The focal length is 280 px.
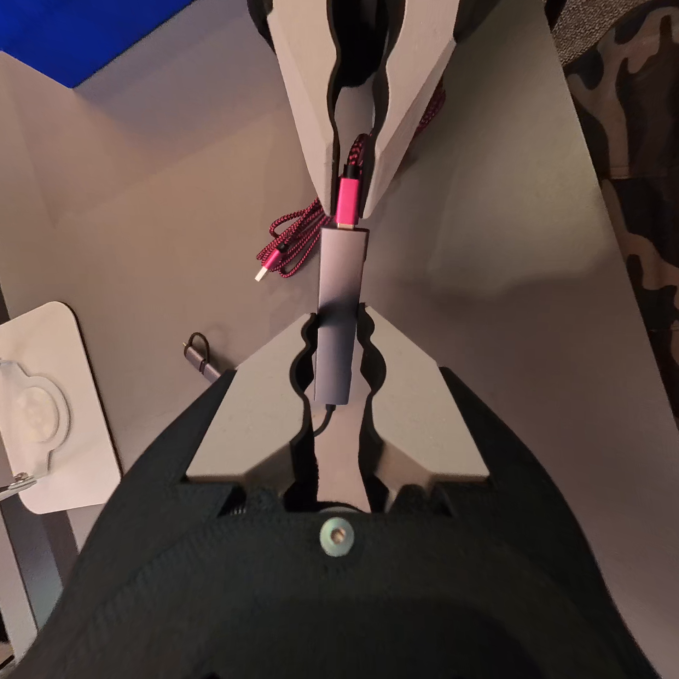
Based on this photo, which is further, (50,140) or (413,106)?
(50,140)

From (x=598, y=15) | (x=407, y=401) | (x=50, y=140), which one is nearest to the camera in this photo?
(x=407, y=401)

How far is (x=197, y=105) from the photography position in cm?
25.3

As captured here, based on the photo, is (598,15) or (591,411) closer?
(591,411)

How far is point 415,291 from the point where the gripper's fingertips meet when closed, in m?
0.09

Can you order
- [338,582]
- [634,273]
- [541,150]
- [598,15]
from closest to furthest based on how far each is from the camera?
[338,582] → [541,150] → [634,273] → [598,15]

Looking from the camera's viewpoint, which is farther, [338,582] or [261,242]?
[261,242]

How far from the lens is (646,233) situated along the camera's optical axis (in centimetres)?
21.4

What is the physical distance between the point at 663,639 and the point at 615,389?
0.17m

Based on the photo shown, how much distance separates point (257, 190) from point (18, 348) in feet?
1.12

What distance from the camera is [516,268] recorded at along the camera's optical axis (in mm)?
199

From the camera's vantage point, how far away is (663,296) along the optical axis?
0.700ft

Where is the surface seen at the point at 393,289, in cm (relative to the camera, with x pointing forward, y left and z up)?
(22.2, -4.2, 3.9)

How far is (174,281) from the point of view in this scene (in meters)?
0.27

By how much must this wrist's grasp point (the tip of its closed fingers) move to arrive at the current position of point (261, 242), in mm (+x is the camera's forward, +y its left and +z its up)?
(96, 68, 69)

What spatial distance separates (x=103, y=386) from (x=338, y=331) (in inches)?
11.90

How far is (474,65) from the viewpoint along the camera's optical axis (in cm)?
19.7

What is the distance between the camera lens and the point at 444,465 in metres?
0.06

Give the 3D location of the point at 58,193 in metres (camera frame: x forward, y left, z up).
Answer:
(0.302, 0.298, 0.155)

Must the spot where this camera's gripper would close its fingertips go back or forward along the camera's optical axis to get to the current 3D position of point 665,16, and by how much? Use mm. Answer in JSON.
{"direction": "forward", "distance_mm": 47}

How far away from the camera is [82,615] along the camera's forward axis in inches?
1.72

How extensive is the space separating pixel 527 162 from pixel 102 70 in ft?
1.29

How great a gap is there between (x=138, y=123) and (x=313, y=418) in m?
0.32

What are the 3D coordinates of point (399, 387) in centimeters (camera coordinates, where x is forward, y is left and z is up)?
(8.5, -1.8, -1.4)

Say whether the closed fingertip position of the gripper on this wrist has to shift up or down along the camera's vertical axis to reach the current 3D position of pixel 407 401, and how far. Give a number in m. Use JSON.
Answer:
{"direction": "down", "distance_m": 0.033}

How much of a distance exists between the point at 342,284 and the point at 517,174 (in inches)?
6.25

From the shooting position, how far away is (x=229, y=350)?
263mm
